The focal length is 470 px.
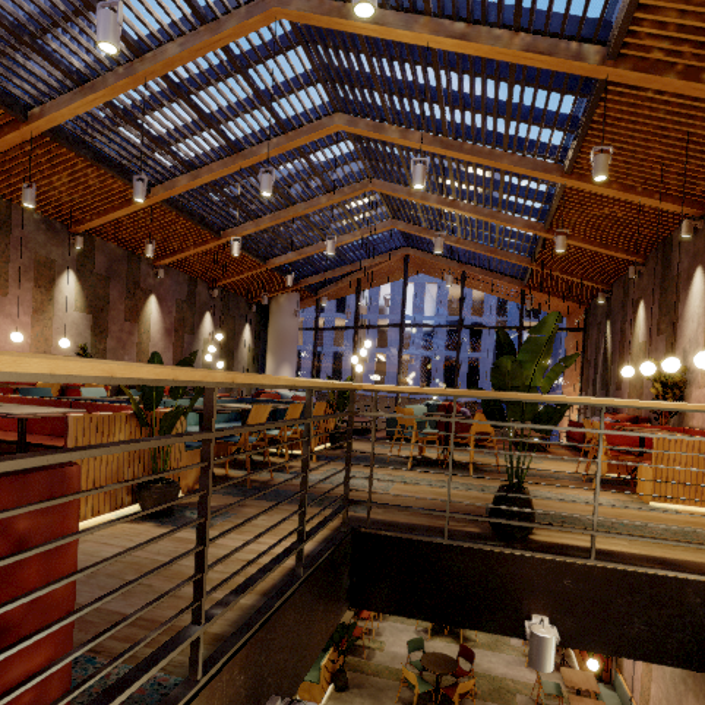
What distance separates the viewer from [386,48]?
268 inches

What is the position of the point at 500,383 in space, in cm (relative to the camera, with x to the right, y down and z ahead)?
(111, 25, 345)

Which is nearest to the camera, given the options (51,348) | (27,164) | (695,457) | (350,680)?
(695,457)

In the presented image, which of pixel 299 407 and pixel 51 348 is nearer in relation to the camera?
pixel 299 407

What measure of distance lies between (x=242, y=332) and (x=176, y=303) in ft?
13.0

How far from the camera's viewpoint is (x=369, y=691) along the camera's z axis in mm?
9126

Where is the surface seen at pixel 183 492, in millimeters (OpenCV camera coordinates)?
(-1600, 1340, 4361)

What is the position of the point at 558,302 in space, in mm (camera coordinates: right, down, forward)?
(7437, -1747, 17028)

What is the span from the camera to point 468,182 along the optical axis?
1003cm

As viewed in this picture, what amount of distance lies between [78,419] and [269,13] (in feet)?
19.5

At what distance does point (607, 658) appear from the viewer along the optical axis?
377 inches

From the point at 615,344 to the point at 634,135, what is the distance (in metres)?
6.43

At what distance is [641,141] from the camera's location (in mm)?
6448

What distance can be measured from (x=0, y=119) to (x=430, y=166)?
755 cm

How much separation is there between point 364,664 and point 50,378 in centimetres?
1150

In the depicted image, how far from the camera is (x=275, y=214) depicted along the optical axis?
12.2m

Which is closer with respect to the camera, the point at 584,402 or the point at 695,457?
the point at 584,402

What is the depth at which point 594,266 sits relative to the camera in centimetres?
1161

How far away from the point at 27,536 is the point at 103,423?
2.59 m

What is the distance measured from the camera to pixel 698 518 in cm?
452

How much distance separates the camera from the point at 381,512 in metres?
4.07

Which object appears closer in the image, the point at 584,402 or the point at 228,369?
the point at 584,402

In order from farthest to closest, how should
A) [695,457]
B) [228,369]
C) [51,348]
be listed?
[228,369] > [51,348] > [695,457]
